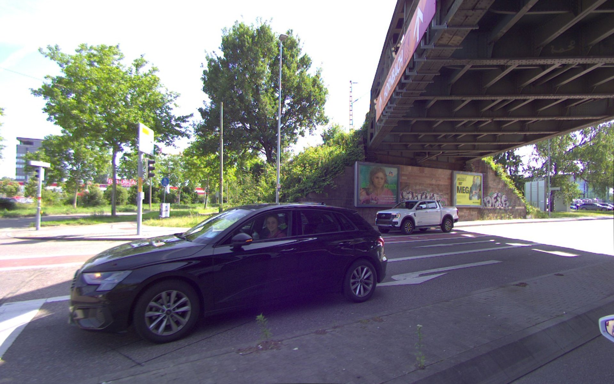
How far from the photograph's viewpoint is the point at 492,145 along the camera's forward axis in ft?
73.0

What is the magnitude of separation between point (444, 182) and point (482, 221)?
3949 mm

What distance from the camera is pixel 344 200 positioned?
2016 centimetres

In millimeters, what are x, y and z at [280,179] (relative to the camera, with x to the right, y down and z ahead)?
(-1969, -982, 21566)

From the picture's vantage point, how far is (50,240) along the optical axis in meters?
11.4

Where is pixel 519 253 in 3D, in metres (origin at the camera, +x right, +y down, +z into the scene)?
(5.82, 1.58, 8.72)

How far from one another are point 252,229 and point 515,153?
5316 centimetres

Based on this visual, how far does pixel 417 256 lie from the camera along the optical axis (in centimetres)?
828

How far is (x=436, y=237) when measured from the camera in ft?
43.6

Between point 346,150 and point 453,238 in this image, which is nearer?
point 453,238

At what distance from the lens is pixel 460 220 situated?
23869 millimetres

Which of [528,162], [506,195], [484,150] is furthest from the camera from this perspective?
[528,162]

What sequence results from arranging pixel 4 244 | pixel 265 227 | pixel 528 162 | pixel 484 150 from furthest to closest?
pixel 528 162, pixel 484 150, pixel 4 244, pixel 265 227

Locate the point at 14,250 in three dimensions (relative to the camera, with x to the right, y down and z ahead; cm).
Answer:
(-877, 159, 935)

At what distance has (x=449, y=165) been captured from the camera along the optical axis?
2845cm

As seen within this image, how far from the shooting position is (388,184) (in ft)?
71.2

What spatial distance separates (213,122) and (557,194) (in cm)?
5187

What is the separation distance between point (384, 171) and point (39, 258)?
18431 mm

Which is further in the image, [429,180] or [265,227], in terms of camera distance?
[429,180]

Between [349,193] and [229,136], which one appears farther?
[229,136]

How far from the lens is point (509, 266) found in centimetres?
708

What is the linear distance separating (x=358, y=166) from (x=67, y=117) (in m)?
18.0

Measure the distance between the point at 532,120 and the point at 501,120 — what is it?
1.64 meters
